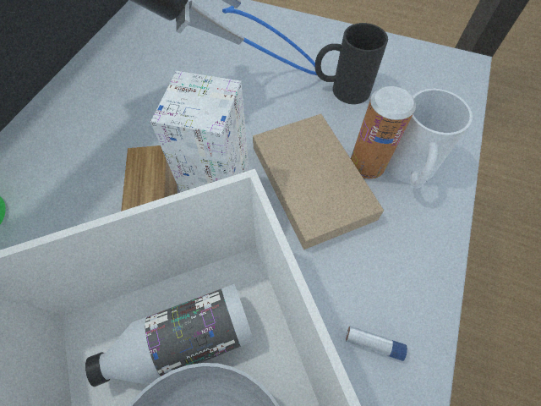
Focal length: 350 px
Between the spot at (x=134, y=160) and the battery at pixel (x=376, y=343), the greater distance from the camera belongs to the spot at (x=134, y=160).
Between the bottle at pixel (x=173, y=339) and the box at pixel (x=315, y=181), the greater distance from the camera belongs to the box.
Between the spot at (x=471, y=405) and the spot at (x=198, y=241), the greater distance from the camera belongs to the spot at (x=471, y=405).
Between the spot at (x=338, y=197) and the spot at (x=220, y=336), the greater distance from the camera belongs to the spot at (x=338, y=197).
